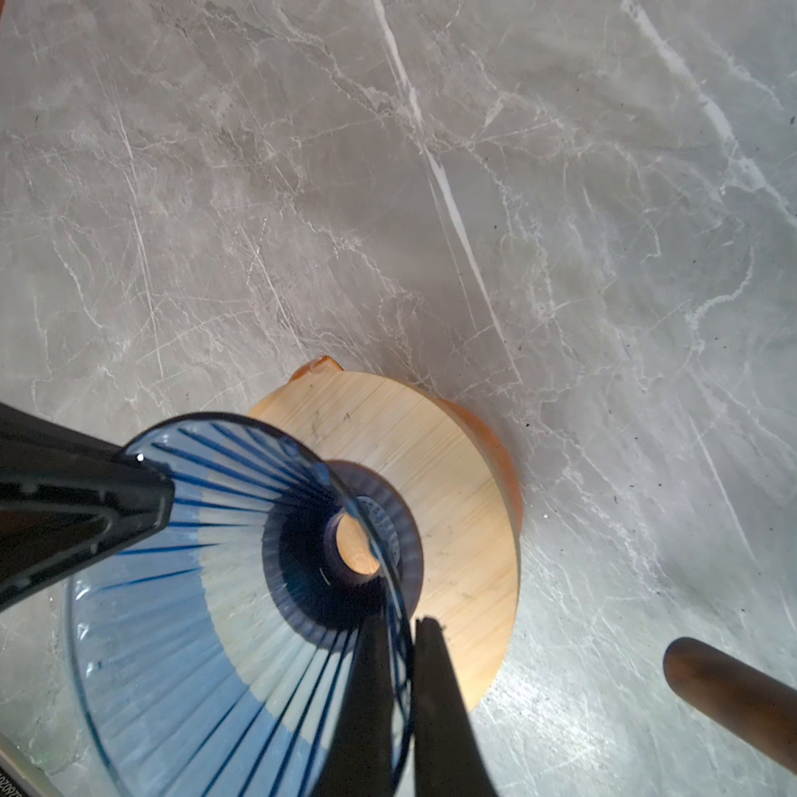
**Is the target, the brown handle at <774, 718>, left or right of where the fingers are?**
right

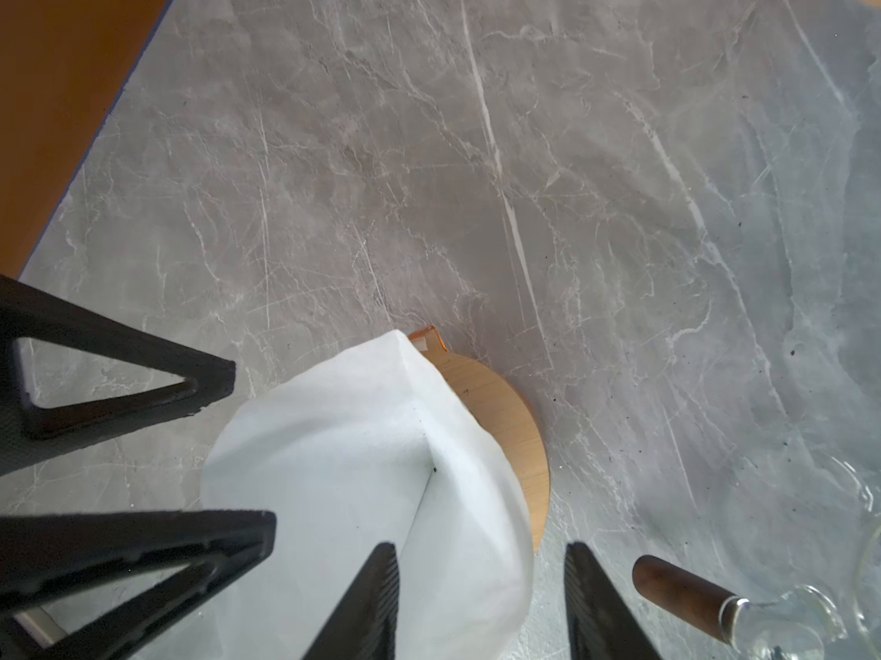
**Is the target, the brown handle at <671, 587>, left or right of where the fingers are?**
right

